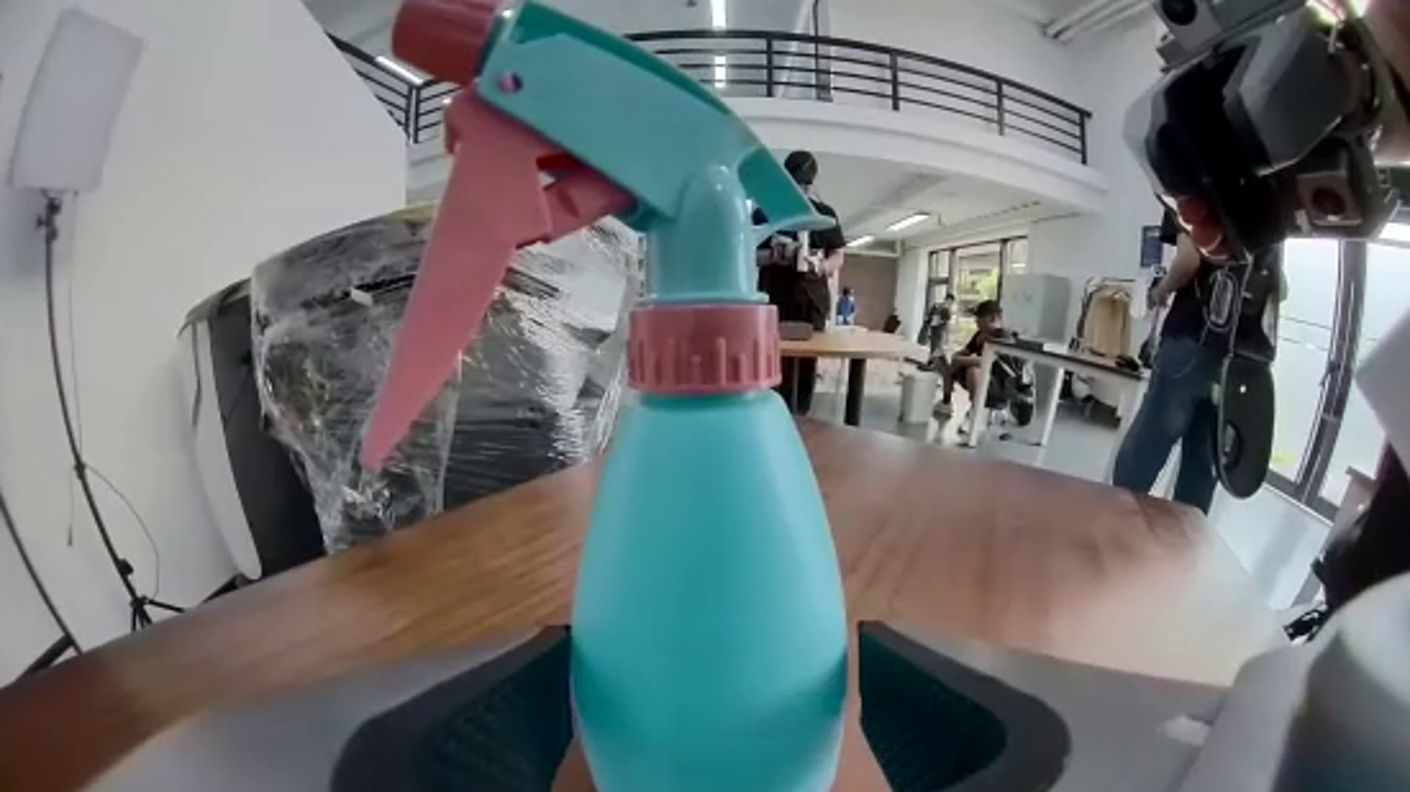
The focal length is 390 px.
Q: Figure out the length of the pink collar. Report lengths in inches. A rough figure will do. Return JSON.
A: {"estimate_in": 1}
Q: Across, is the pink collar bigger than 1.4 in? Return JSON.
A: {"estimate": false}
